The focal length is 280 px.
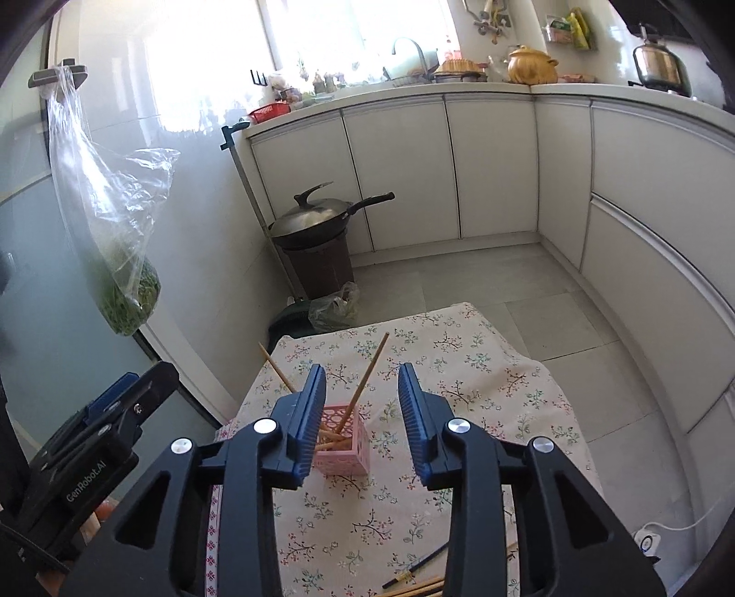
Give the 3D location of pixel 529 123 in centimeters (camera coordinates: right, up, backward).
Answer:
(70.1, 76.0, -85.8)

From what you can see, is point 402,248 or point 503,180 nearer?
point 503,180

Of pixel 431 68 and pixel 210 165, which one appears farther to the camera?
pixel 431 68

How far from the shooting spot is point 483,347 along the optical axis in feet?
1.62

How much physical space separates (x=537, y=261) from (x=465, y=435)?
132.5cm

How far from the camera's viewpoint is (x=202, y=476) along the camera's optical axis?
61 millimetres

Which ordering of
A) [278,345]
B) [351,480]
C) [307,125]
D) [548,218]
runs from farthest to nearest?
1. [548,218]
2. [307,125]
3. [278,345]
4. [351,480]

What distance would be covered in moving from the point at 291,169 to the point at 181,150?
21.09 inches

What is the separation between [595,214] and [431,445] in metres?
1.02

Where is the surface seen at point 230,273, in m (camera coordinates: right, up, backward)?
(-0.425, 0.095, -0.836)

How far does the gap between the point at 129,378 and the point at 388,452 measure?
1.182ft

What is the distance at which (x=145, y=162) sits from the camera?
0.809 ft

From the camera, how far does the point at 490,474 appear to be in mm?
61

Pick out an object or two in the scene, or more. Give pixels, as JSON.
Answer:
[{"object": "dark chopstick", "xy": [416, 567]}]

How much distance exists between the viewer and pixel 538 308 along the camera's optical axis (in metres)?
0.90

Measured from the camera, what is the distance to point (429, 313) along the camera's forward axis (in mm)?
604

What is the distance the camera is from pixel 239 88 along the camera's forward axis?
88.8 cm

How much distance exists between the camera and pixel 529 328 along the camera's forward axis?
2.761ft
